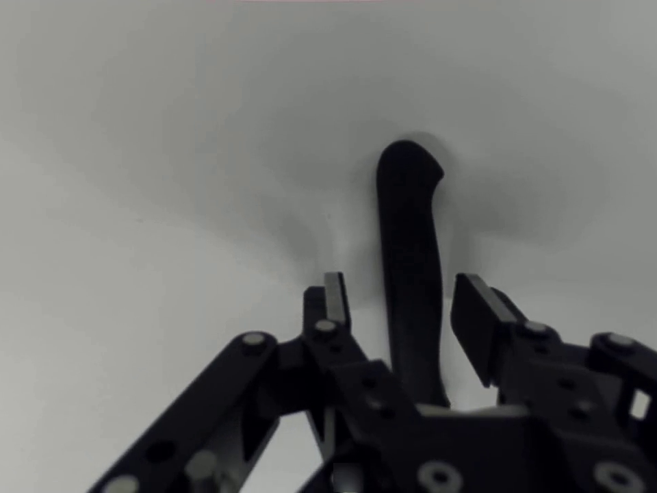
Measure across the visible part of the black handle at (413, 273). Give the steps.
Physical size ≈ 2.1 cm
Edges: (384, 274), (440, 273)
Size in the image = sqrt((440 - 384)^2 + (274 - 273)^2) = 56 px
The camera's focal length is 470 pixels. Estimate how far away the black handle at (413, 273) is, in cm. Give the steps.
Depth = focal length * physical size / size in the image = 470 * 2.1 / 56 = 17.6 cm
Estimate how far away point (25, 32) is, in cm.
16.4
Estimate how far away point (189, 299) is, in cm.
17.4
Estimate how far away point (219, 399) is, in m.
0.10
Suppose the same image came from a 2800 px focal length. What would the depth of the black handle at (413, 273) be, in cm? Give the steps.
Depth = focal length * physical size / size in the image = 2800 * 2.1 / 56 = 105.0 cm
